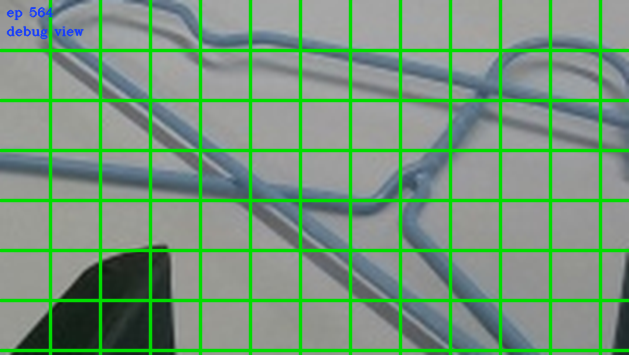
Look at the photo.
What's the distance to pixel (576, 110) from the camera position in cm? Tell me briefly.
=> From the viewpoint of this photo, pixel (576, 110) is 24.5 cm away.
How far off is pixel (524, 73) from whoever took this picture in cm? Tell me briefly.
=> The estimated depth of pixel (524, 73) from the camera is 26.4 cm.
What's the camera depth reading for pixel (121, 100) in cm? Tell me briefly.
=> Pixel (121, 100) lies at roughly 26.7 cm from the camera.
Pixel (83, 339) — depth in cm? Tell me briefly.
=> The range from the camera to pixel (83, 339) is 7.4 cm.
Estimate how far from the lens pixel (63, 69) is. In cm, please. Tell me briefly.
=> The depth of pixel (63, 69) is 28.2 cm.
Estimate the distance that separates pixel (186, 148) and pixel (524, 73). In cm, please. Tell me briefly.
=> The vector from pixel (186, 148) to pixel (524, 73) has a length of 12.0 cm.
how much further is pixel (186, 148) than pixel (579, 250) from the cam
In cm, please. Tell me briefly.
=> The front-to-back separation from pixel (579, 250) back to pixel (186, 148) is 4.2 cm.
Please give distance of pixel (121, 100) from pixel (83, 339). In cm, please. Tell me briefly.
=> The vector from pixel (121, 100) to pixel (83, 339) has a length of 20.3 cm.
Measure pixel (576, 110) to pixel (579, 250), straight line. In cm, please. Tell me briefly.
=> Taking depth into account, pixel (576, 110) and pixel (579, 250) are 5.8 cm apart.
